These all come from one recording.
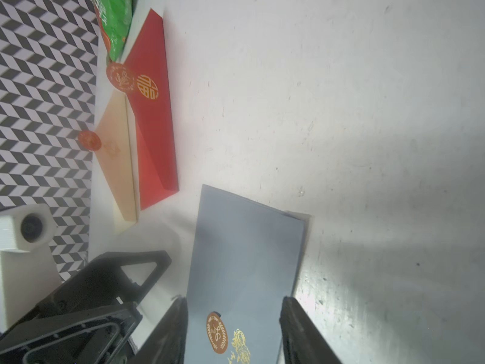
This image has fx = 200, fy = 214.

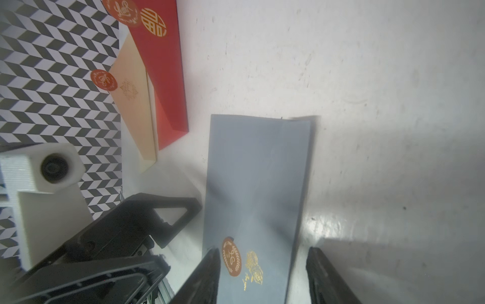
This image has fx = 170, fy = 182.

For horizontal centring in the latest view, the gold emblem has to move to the right.
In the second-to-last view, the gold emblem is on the left.
